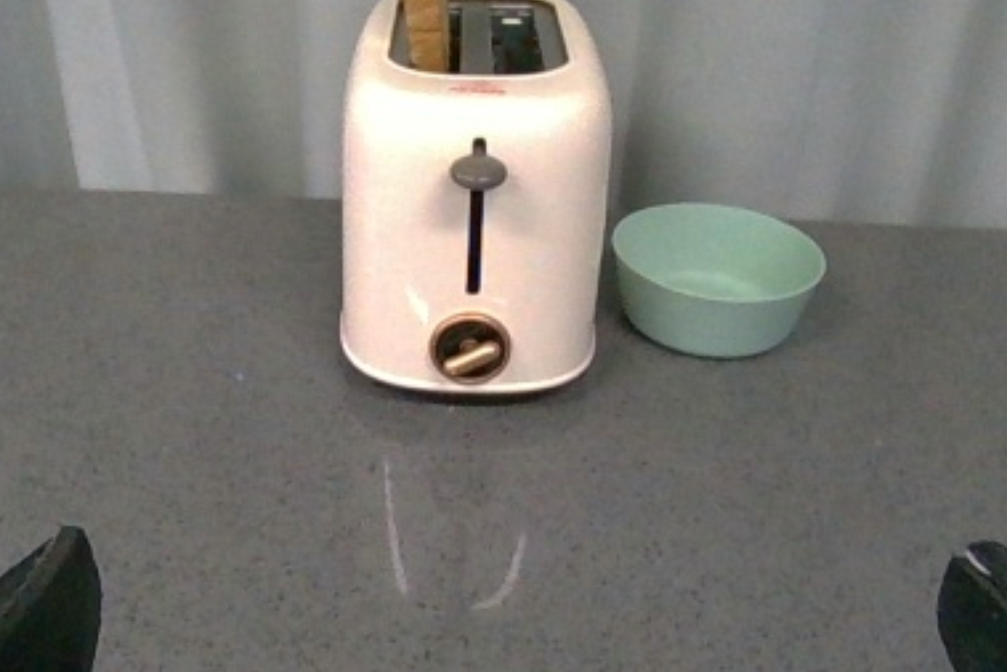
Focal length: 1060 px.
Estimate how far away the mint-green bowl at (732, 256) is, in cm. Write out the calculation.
Actual size ≈ 11.3 cm
Edge pixels: (620, 281), (817, 281)
Size in the image = 817 − 620 = 197 px
Depth = focal length × actual size ÷ size in the image = 1060 × 11.3 ÷ 197 = 60.8 cm
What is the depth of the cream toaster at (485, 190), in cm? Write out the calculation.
Actual size ≈ 12.3 cm
Edge pixels: (343, 189), (606, 192)
Size in the image = √((606 − 343)² + (192 − 189)²) = 263 px
Depth = focal length × actual size ÷ size in the image = 1060 × 12.3 ÷ 263 = 49.6 cm
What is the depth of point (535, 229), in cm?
48.7
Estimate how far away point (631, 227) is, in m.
0.644
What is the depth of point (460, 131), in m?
0.468
